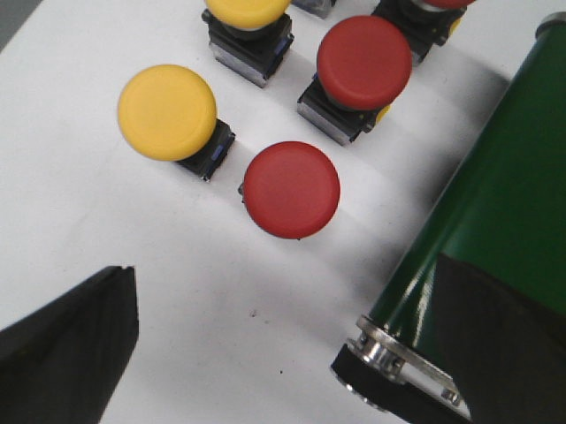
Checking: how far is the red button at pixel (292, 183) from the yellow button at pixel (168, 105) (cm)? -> 5.7
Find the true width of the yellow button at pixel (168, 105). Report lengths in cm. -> 3.7
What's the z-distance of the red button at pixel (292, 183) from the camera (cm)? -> 16.7
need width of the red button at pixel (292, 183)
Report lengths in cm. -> 3.7
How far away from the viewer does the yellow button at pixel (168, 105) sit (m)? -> 0.169
